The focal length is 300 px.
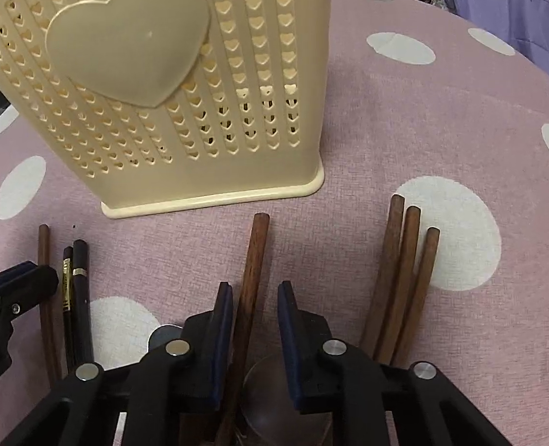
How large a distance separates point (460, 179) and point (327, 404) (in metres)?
0.149

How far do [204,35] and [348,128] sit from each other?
12.4 centimetres

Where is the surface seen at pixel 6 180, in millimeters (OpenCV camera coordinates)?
(-251, -39, 195)

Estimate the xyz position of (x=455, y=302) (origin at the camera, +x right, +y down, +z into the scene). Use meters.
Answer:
(0.086, 0.037, 0.119)

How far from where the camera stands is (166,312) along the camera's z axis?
0.129 m

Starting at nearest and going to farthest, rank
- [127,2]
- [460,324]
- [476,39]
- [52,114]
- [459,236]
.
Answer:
[127,2]
[52,114]
[460,324]
[459,236]
[476,39]

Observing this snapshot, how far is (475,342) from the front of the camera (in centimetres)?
10.8

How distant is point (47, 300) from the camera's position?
0.130m

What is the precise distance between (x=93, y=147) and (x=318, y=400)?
13.1cm

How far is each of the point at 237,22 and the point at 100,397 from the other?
0.111 metres

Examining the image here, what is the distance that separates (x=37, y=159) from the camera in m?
0.202

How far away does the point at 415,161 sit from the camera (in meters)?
0.163

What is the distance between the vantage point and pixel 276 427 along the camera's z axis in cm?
10.0

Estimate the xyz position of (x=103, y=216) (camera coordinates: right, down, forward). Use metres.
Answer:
(-0.103, -0.003, 0.161)

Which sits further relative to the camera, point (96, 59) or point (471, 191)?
point (471, 191)

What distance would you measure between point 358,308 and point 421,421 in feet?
0.236

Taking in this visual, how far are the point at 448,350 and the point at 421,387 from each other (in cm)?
6.3

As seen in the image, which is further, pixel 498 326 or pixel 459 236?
pixel 459 236

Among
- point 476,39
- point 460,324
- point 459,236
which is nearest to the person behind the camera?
point 460,324

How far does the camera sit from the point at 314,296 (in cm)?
12.9

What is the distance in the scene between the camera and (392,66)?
0.713ft

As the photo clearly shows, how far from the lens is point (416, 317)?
0.114m

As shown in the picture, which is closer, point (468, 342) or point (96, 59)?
point (96, 59)
